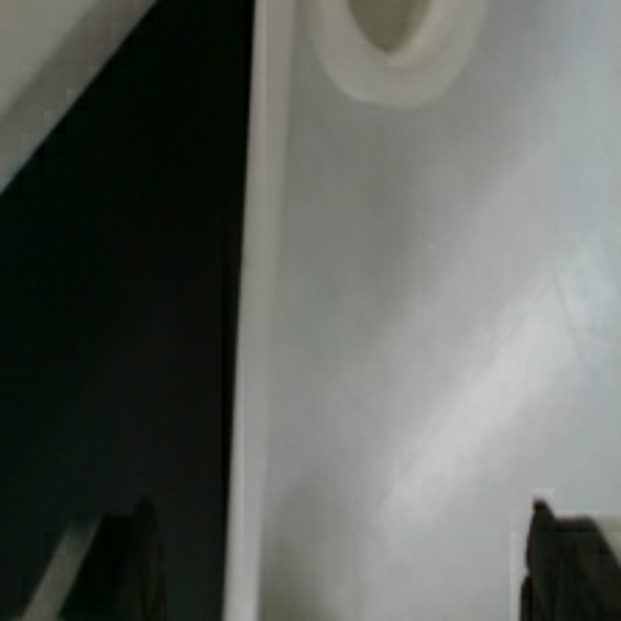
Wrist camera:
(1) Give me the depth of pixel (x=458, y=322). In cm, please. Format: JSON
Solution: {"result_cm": 12.0}
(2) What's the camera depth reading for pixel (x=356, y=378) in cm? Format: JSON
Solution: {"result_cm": 11.8}
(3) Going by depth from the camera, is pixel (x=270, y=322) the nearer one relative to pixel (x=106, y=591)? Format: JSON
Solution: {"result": false}
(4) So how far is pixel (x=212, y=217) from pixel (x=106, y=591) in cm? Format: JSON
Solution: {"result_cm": 5.5}
